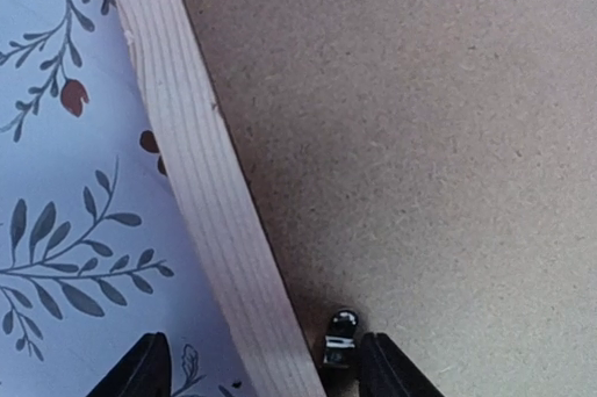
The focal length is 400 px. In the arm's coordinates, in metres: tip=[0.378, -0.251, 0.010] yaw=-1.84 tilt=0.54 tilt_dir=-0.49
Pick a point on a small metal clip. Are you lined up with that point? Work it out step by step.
Small metal clip: at (342, 338)
Where the gripper would land: (264, 353)
Error right in the image ≈ 0.020 m
Error up in the image ≈ 0.003 m
Image right, in the arm's axes = (cos(yaw), sin(yaw)) = (cos(-1.84), sin(-1.84)) = (-0.266, -0.964)
Image up, in the arm's axes = (-sin(yaw), cos(yaw)) = (0.964, -0.266)
Move = error right × image right + error up × image up = 0.020 × (-0.266, -0.964) + 0.003 × (0.964, -0.266) = (-0.002, -0.020) m
New position = tip + move = (0.378, -0.251) + (-0.002, -0.020) = (0.376, -0.271) m
Length of the move = √((-0.002)² + (-0.020)²) = 0.02010 m
Lined up (within 0.02 m)? 0.02010 ≥ 0.02, so no
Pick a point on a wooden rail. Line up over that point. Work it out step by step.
Wooden rail: at (208, 206)
Where the gripper would land: (264, 353)
Error right in the image ≈ -0.013 m
Error up in the image ≈ 0.040 m
Image right, in the arm's axes = (cos(yaw), sin(yaw)) = (cos(-1.84), sin(-1.84)) = (-0.266, -0.964)
Image up, in the arm's axes = (-sin(yaw), cos(yaw)) = (0.964, -0.266)
Move = error right × image right + error up × image up = -0.013 × (-0.266, -0.964) + 0.040 × (0.964, -0.266) = (0.042, 0.002) m
New position = tip + move = (0.378, -0.251) + (0.042, 0.002) = (0.420, -0.249) m
Length of the move = √(0.042² + 0.002²) = 0.042 m
Already lined up (within 0.02 m)? 0.042 ≥ 0.02, so no
